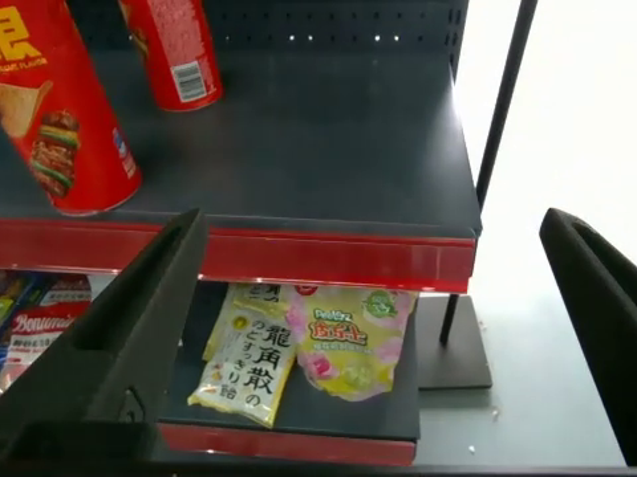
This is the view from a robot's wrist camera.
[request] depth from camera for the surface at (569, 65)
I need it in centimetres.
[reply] 218.6 centimetres
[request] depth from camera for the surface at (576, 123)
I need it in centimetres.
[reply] 188.8 centimetres
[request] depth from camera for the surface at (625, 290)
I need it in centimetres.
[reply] 9.3 centimetres
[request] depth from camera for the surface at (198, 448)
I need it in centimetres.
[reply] 63.6 centimetres
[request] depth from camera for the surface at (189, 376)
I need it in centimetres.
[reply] 67.1 centimetres
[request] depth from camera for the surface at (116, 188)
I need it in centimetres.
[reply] 31.4 centimetres
